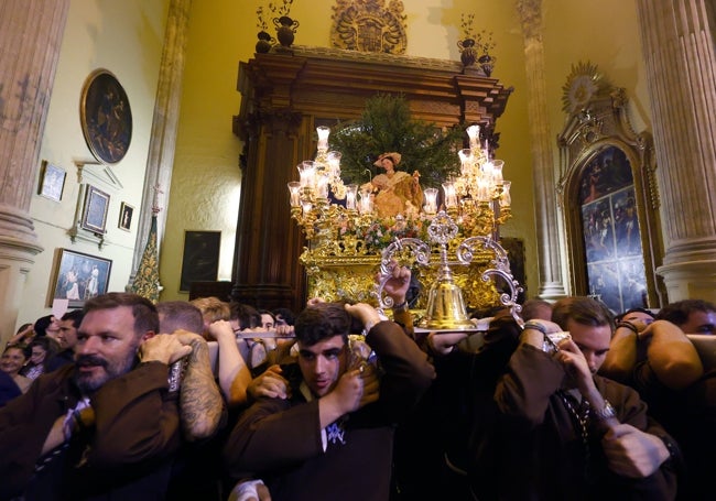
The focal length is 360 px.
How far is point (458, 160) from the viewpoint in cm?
482

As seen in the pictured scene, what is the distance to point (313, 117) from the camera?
5875mm

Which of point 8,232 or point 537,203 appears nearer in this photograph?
point 8,232

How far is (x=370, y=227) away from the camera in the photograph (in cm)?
354

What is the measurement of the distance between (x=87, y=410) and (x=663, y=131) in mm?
5998

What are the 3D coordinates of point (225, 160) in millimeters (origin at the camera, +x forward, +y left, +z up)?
(8406, 3110, 2116)

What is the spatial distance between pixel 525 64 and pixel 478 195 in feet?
26.8

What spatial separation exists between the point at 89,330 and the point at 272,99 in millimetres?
5148

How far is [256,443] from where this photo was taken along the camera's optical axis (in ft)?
3.70

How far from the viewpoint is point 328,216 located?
11.7ft

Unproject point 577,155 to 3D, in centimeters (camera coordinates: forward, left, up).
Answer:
(781, -479, 206)

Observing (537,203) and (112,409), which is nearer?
(112,409)

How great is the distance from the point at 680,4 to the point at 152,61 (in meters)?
9.15

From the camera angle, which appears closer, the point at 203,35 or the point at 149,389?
the point at 149,389

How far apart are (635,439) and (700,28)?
18.3ft

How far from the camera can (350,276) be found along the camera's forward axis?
363 cm

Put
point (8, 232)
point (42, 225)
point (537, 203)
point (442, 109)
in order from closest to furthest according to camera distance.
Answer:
point (8, 232) < point (42, 225) < point (442, 109) < point (537, 203)

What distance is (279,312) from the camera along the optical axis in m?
3.82

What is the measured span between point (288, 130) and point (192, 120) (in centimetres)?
415

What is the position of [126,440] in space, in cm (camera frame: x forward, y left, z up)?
(106, 68, -56)

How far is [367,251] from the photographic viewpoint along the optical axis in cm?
362

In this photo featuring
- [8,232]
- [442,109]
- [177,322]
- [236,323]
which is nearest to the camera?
[177,322]

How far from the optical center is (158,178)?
24.9 feet
